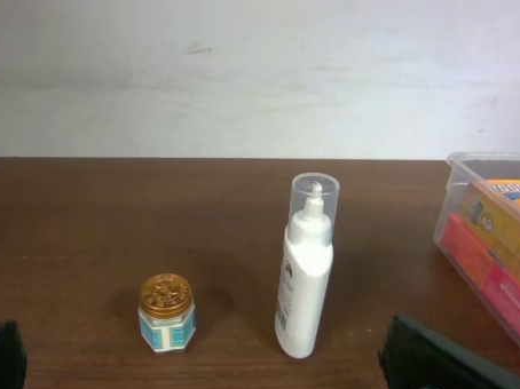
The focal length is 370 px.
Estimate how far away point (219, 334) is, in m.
0.308
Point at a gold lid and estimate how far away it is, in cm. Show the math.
Pixel: (166, 299)
Edges: (141, 296), (191, 296)
Size in pixels = 191 - 141 = 50 px
True size ≈ 3.8 cm
Depth = focal length * true size / size in pixels = 370 * 3.8 / 50 = 28.1 cm
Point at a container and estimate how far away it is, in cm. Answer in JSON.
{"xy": [502, 236], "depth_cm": 31.5}
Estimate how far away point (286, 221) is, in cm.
46.1
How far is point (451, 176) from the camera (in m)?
0.376
